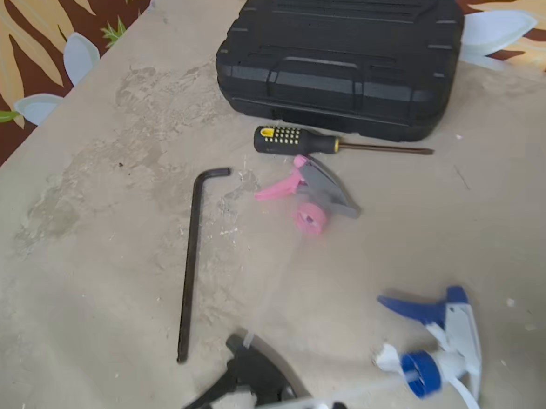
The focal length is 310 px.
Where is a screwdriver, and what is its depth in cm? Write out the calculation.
Position in the image: (292, 141)
Endpoints: (253, 138), (432, 150)
Size in the image = √((432 - 253)² + (150 - 138)²) = 179 px
Physical size ≈ 19.1 cm
Distance from the camera = focal length × physical size / size in the image = 310 × 19.1 / 179 = 33.1 cm
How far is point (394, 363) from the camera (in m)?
0.266
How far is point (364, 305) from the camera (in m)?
0.288
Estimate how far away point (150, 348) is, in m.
0.312
